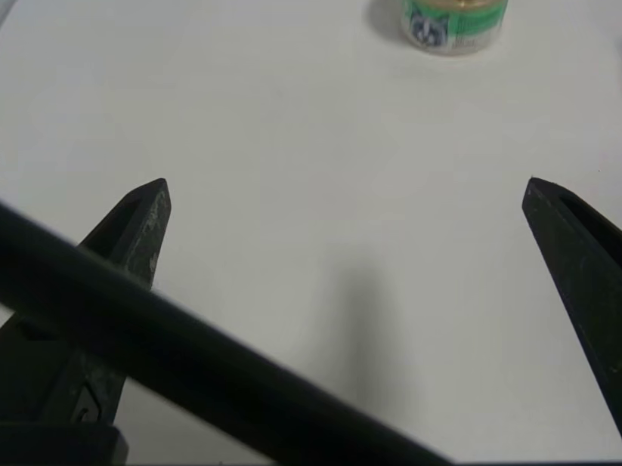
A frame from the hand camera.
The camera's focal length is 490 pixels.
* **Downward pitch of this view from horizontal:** 61 degrees
